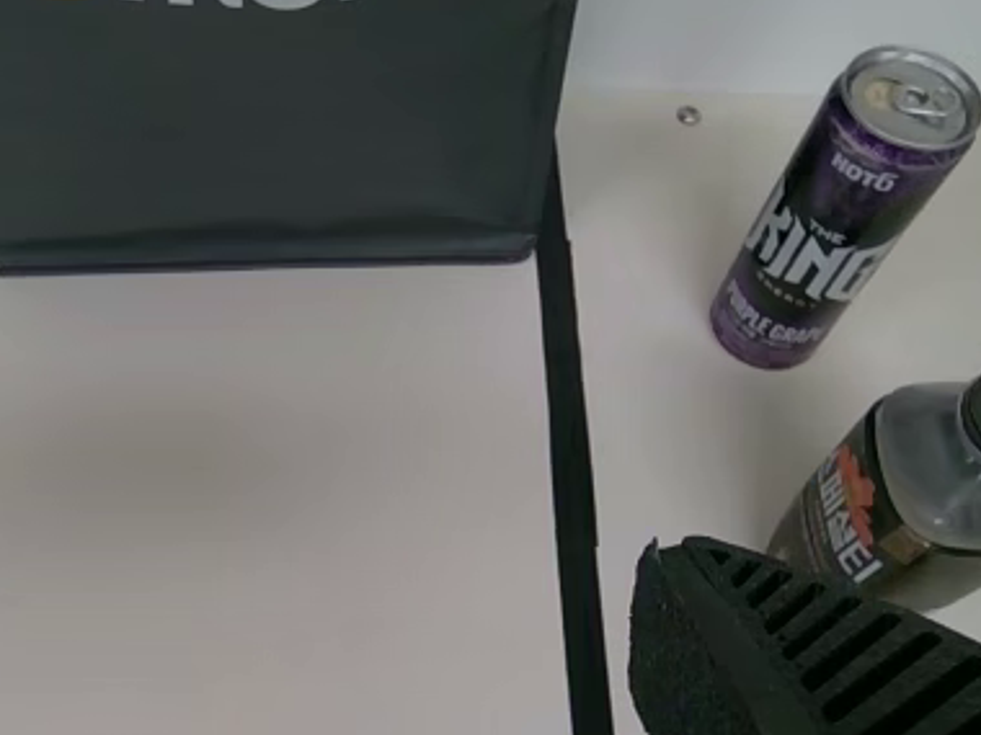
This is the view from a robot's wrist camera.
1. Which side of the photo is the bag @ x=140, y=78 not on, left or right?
right
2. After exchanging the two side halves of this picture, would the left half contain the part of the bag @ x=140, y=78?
no
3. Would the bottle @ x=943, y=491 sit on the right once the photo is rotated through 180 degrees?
no
